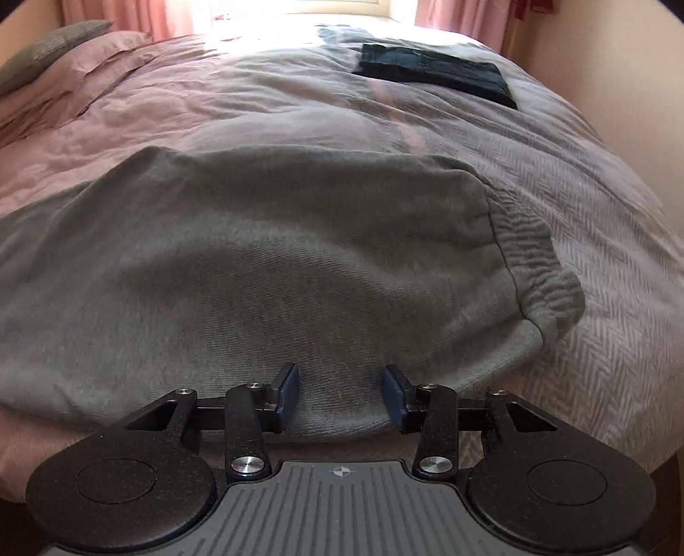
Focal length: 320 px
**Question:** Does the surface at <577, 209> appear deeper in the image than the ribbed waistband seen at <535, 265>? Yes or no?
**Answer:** Yes.

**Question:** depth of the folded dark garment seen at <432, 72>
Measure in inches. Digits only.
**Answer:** 20.2

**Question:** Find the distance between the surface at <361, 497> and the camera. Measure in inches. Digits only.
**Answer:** 1.8

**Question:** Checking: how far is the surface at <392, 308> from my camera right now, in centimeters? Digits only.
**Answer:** 16.9

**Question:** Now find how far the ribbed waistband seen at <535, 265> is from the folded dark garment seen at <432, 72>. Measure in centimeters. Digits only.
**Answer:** 52.4

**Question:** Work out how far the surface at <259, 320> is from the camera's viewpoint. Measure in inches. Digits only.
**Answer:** 6.8

